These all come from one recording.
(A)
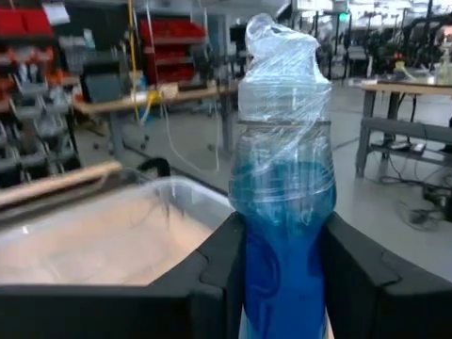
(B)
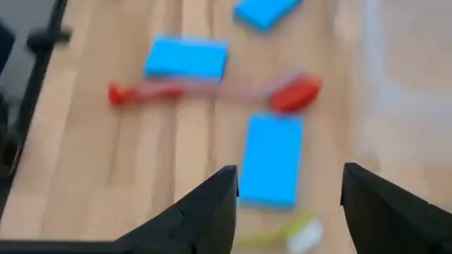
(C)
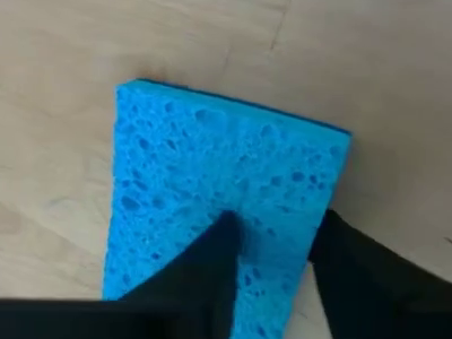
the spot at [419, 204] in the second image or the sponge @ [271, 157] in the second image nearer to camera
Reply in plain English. Of the spot at [419, 204] in the second image and the sponge @ [271, 157] in the second image, the camera is closer to the spot at [419, 204] in the second image.
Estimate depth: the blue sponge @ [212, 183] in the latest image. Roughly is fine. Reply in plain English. The camera sees the blue sponge @ [212, 183] in the latest image at a depth of 10 cm.
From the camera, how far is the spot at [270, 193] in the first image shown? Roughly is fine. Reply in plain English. The distance between the lens and the spot at [270, 193] in the first image shown is 9 cm.
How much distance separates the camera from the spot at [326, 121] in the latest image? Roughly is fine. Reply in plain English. The z-distance from the camera to the spot at [326, 121] in the latest image is 10 cm.
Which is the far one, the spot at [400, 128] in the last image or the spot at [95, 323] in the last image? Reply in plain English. Between the spot at [95, 323] in the last image and the spot at [400, 128] in the last image, the one that lies farther from the camera is the spot at [400, 128] in the last image.
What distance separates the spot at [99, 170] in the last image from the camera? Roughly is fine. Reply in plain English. The z-distance from the camera to the spot at [99, 170] in the last image is 12 cm.
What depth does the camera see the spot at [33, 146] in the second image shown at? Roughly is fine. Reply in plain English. From where the picture was taken, the spot at [33, 146] in the second image shown is about 40 cm away.
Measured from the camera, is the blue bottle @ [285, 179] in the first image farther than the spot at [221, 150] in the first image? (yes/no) no
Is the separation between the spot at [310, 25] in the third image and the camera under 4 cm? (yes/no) no
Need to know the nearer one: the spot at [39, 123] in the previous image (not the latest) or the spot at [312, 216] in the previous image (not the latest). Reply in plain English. When the spot at [39, 123] in the previous image (not the latest) and the spot at [312, 216] in the previous image (not the latest) are compared by distance to the camera, the closer is the spot at [312, 216] in the previous image (not the latest).
